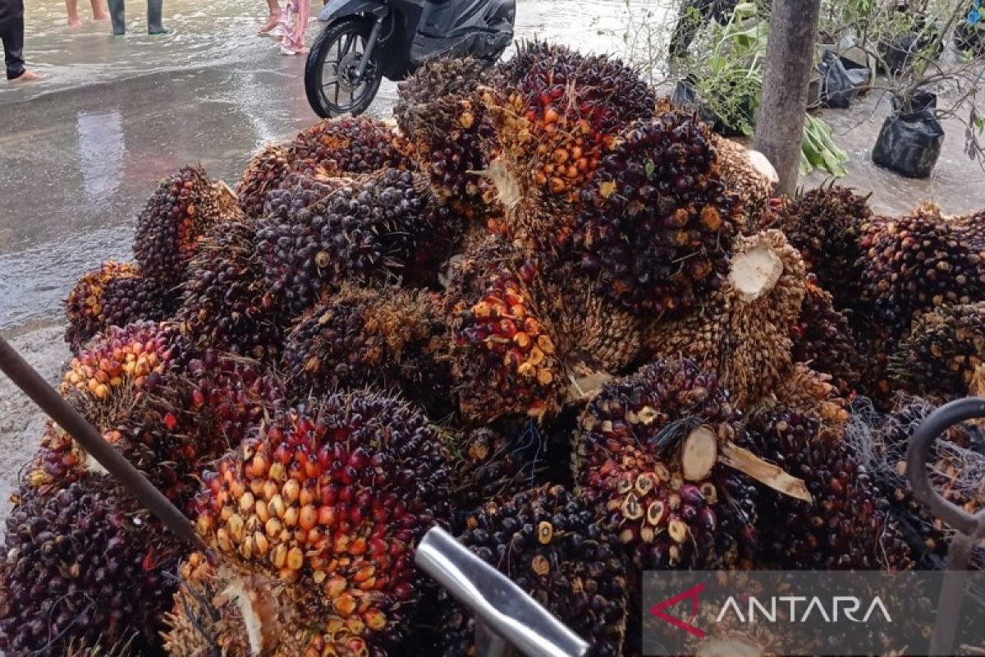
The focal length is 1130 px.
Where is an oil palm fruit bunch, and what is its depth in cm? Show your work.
Location: (666, 469)
Opposite edges: (629, 376), (706, 567)
Size in pixels = sqrt((706 - 629)^2 + (567 - 376)^2) = 206 px
Actual size ≈ 42.6 cm
Depth = focal length * actual size / size in pixels = 1130 * 42.6 / 206 = 233.7 cm
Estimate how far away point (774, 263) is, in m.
2.504
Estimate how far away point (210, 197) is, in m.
2.933
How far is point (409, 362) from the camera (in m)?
2.568
